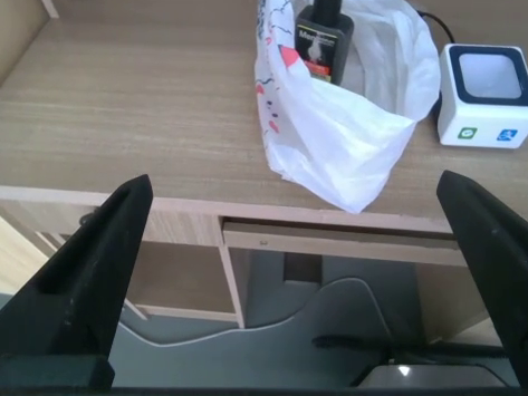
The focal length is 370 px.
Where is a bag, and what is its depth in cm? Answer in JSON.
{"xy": [348, 106], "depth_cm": 28.6}
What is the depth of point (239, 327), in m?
0.954
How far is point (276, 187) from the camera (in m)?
0.383
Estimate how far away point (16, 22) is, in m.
0.505
